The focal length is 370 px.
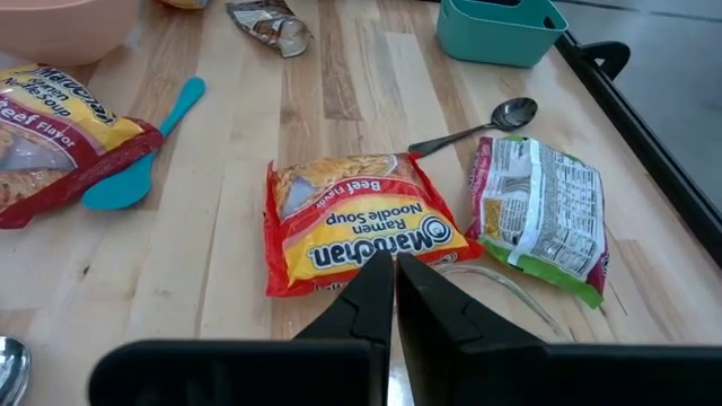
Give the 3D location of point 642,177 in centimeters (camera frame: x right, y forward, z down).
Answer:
(30.8, 39.7, -3.0)

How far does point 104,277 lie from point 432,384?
25.0 centimetres

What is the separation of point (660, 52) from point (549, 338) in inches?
134.65

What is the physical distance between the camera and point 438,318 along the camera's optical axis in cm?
6.5

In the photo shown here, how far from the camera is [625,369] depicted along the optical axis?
0.114 ft

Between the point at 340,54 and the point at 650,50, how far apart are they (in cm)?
327.3

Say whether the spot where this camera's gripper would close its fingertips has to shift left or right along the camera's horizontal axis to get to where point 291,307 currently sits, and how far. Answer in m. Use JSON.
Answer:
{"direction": "left", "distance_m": 0.058}

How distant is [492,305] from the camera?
276mm

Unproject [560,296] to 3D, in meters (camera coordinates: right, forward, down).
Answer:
(0.159, 0.290, 0.073)

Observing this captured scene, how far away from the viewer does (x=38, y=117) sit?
0.810ft

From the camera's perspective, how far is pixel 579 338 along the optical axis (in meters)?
0.271

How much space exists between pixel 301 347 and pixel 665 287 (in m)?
0.391

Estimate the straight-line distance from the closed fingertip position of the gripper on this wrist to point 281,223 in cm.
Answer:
16.1

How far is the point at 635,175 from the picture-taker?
15.67 inches

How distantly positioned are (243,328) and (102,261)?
0.108 m

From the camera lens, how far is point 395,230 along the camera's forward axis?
0.249 metres

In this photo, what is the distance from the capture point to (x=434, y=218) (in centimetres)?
25.9

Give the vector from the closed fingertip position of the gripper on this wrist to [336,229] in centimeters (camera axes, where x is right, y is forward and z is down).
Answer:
(-2.6, 13.1, -0.2)

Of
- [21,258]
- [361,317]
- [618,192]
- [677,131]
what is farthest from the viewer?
[677,131]

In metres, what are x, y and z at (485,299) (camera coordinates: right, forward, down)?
(0.095, 0.278, 0.072)

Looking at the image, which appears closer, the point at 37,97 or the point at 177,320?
the point at 177,320

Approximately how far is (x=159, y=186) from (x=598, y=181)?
363 millimetres

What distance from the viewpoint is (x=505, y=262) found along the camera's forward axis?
27.6 centimetres

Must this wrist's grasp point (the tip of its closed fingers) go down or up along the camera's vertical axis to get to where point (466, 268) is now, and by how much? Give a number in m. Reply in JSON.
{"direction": "down", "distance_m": 0.033}

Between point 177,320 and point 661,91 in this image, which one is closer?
point 177,320

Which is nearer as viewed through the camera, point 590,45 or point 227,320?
point 227,320

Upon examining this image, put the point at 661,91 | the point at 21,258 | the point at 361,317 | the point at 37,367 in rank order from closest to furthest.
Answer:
the point at 361,317, the point at 37,367, the point at 21,258, the point at 661,91
